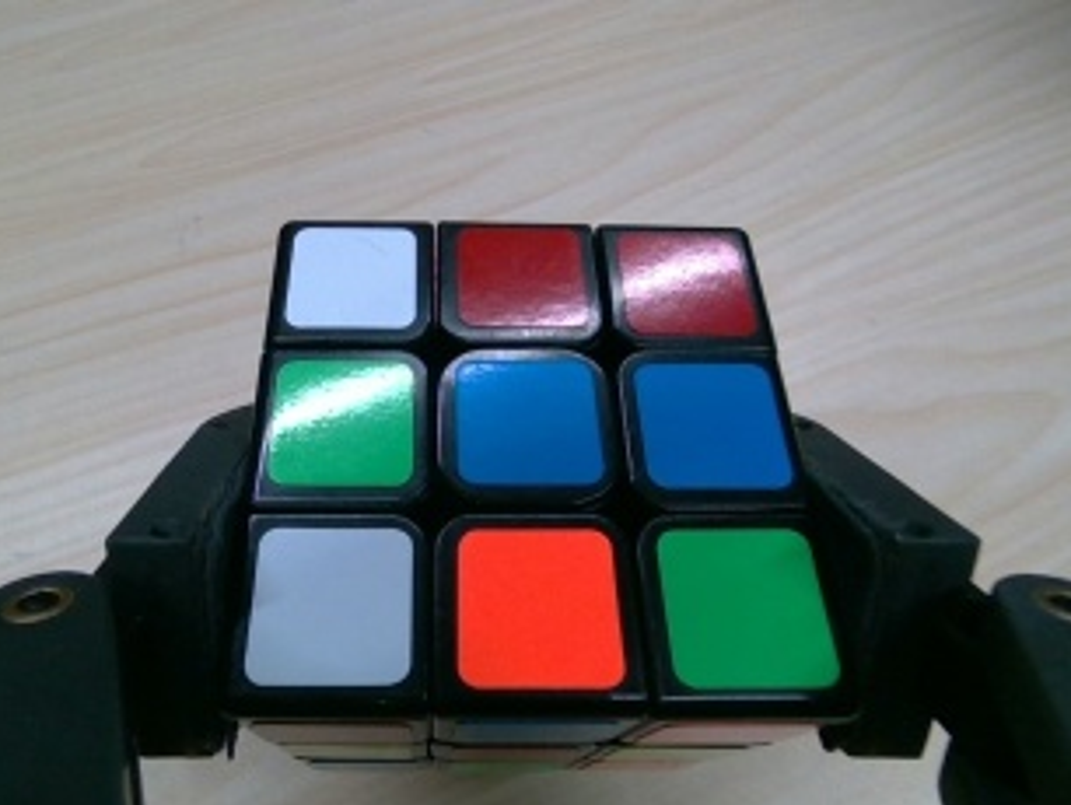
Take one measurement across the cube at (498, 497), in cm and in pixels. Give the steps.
Real span ≈ 5.5 cm
Edges: (246, 497), (803, 497)
Span in the image = 803 - 246 = 557 px
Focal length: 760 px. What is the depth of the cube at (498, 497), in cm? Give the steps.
Distance = focal length · real span / span in the image = 760 · 5.5 / 557 = 7.5 cm
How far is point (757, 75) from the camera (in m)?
0.263
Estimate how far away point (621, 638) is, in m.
0.067
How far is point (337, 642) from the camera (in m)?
0.067
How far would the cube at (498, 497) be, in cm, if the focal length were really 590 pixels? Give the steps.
Distance = focal length · real span / span in the image = 590 · 5.5 / 557 = 5.8 cm
